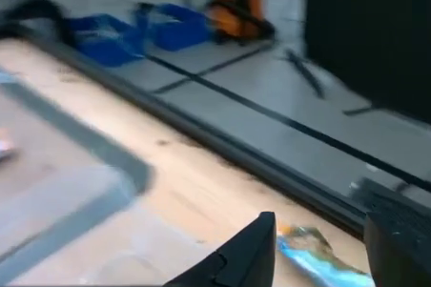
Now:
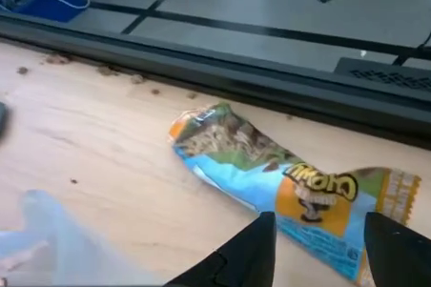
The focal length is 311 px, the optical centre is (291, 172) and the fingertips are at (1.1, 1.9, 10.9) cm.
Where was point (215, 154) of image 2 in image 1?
[314, 253]
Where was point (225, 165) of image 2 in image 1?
[324, 262]
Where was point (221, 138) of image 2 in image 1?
[317, 245]
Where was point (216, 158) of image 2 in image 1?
[316, 256]
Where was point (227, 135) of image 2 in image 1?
[321, 245]
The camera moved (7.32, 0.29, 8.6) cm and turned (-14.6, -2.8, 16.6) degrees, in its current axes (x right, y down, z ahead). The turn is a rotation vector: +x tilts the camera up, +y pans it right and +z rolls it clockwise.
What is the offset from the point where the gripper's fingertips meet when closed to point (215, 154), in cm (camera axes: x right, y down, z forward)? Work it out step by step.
In image 1: (314, 253)
Lens distortion: small
Corrected for the turn = (314, 253) rotated by (14.6, 2.8, -16.6) degrees = (339, 161)
Parallax in x = 339 - 215 = 124 px
Pixels from centre = 339 - 291 = 48 px
Depth = (focal length * move right - pixels from centre * move ahead) / parallax = (311 * 7.32 - 48 * 8.6) / 124 = (2276.52 - 412.8) / 124 = 1863.72 / 124 = 15.0 cm
Right of the camera = (x - centre x) * depth / focal length = (215 - 291) * 15.0 / 311 = -3.7 cm
Down from the camera = (y - centre y) * depth / focal length = (154 - 172) * 15.0 / 311 = -0.9 cm
Offset = (right, down, depth) - fingertips = (-3.7, -0.9, 15.0) - (1.1, 1.9, 10.9) = (-4.8, -2.8, 4.1) cm
Is that point where the fingertips would close? no
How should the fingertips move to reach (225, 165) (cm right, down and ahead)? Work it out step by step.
In image 1: (324, 262)
Lens distortion: small
Corrected for the turn = (324, 262) rotated by (14.6, 2.8, -16.6) degrees = (350, 167)
Parallax in x = 350 - 225 = 125 px
Pixels from centre = 350 - 291 = 59 px
Depth = (focal length * move right - pixels from centre * move ahead) / parallax = (311 * 7.32 - 59 * 8.6) / 125 = (2276.52 - 507.4) / 125 = 1769.12 / 125 = 14.2 cm
Right of the camera = (x - centre x) * depth / focal length = (225 - 291) * 14.2 / 311 = -3.0 cm
Down from the camera = (y - centre y) * depth / focal length = (165 - 172) * 14.2 / 311 = -0.3 cm
Offset = (right, down, depth) - fingertips = (-3.0, -0.3, 14.2) - (1.1, 1.9, 10.9) = (-4.1, -2.2, 3.3) cm
Is that point where the fingertips would close? no
